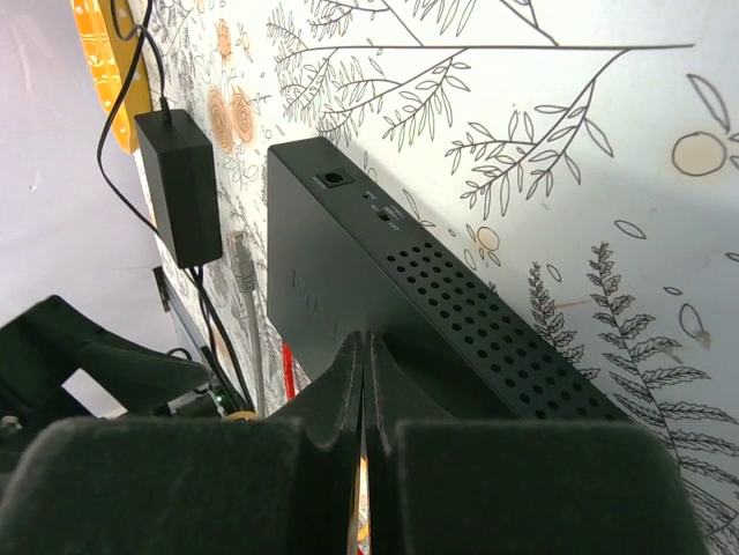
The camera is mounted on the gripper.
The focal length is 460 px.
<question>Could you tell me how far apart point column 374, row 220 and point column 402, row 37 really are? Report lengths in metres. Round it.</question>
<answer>Approx. 0.05 m.</answer>
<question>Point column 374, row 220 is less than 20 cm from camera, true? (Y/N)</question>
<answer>Y.</answer>
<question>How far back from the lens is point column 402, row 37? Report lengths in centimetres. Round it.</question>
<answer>Approx. 13 cm.</answer>
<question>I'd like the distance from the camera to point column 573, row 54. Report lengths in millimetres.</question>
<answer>Approx. 94 mm.</answer>
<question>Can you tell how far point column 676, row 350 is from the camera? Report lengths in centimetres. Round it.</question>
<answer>Approx. 10 cm.</answer>
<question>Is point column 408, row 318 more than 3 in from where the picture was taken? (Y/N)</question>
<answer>Y.</answer>
